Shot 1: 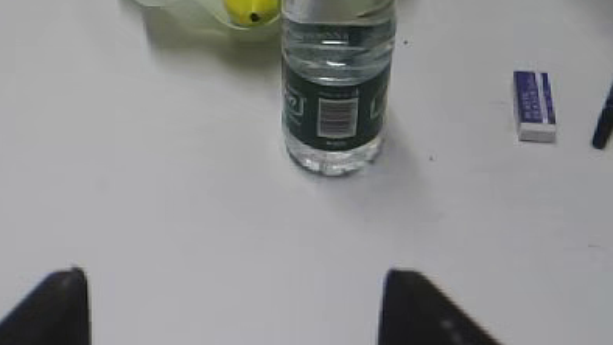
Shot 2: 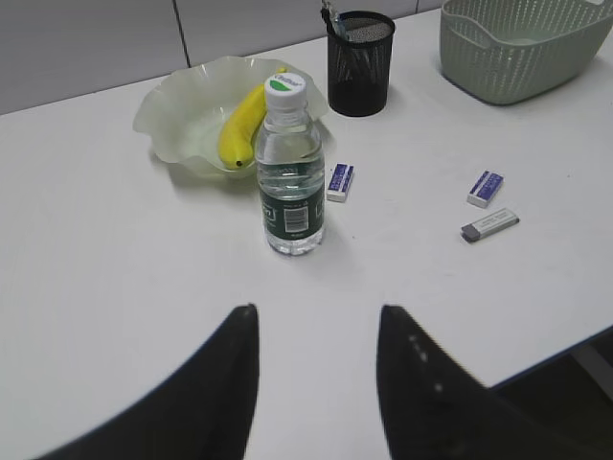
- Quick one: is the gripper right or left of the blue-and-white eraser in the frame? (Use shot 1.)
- Left.
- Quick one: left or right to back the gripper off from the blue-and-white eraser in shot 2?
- Left.
